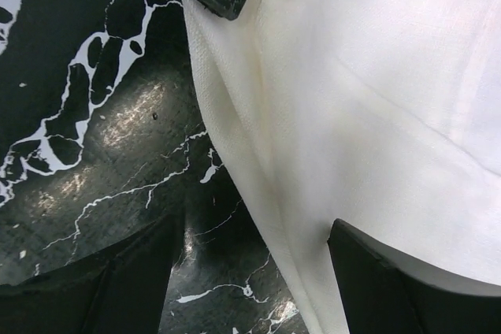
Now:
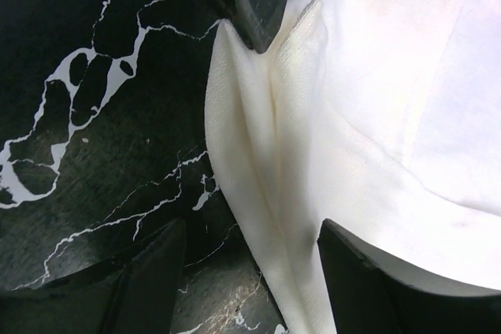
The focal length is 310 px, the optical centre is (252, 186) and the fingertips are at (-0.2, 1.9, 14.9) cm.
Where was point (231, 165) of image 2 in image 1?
[230, 142]
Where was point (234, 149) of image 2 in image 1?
[229, 124]
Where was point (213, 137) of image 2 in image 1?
[206, 112]
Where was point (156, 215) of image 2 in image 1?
[166, 186]
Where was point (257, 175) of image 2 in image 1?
[254, 153]
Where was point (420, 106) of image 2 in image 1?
[481, 65]
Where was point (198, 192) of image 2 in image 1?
[206, 165]
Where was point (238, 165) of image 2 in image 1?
[236, 142]
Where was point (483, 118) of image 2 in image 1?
out of view
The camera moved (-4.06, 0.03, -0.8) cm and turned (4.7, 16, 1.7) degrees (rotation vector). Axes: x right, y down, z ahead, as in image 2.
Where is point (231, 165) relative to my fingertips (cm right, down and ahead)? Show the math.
Same point in image 1: (230, 142)
Lens distortion: small
With the camera's turn undone = (230, 142) rotated by (-4.7, -16, -1.7) degrees = (138, 168)
Parallax in x = 138 − 231 = -93 px
Pixels from centre = 138 − 252 = -114 px
Depth = (focal length × move right − pixels from centre × move ahead) / parallax = (310 × (-4.06) − (-114) × (-0.8)) / (-93) = (-1258.6 − 91.2) / (-93) = -1349.8 / (-93) = 14.5 cm
Right of the camera = (x − centre x) × depth / focal length = (231 − 252) × 14.5 / 310 = -1.0 cm
Down from the camera = (y − centre y) × depth / focal length = (165 − 186) × 14.5 / 310 = -1.0 cm
Offset = (right, down, depth) − fingertips = (-1.0, -1.0, 14.5) − (-0.2, 1.9, 14.9) = (-0.8, -2.9, -0.4) cm
Between the fingers? no
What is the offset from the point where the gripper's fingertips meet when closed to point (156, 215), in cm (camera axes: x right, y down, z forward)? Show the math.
Same point in image 1: (166, 186)
Lens distortion: small
With the camera's turn undone = (166, 186) rotated by (-4.7, -16, -1.7) degrees = (62, 218)
Parallax in x = 62 − 156 = -94 px
Pixels from centre = 62 − 252 = -190 px
Depth = (focal length × move right − pixels from centre × move ahead) / parallax = (310 × (-4.06) − (-190) × (-0.8)) / (-94) = (-1258.6 − 152) / (-94) = -1410.6 / (-94) = 15.0 cm
Right of the camera = (x − centre x) × depth / focal length = (156 − 252) × 15.0 / 310 = -4.6 cm
Down from the camera = (y − centre y) × depth / focal length = (215 − 186) × 15.0 / 310 = 1.4 cm
Offset = (right, down, depth) − fingertips = (-4.6, 1.4, 15.0) − (-0.2, 1.9, 14.9) = (-4.4, -0.5, 0.1) cm
Between the fingers? maybe
